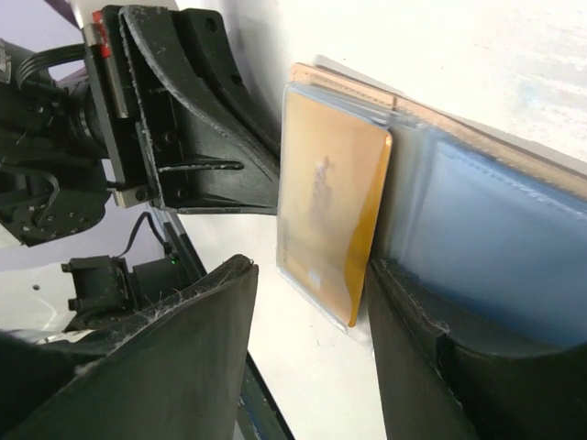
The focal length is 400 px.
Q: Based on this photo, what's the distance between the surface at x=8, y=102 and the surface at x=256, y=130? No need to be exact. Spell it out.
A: Six inches
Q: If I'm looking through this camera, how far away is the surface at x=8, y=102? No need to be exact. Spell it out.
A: Nine inches
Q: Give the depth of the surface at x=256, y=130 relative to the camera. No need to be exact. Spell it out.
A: Eight inches
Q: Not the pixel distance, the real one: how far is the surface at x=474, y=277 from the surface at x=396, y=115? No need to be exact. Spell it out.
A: Two inches
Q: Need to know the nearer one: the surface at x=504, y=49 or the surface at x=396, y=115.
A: The surface at x=504, y=49
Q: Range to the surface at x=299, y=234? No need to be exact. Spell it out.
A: Seven inches
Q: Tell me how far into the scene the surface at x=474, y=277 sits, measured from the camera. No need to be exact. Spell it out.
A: Four inches
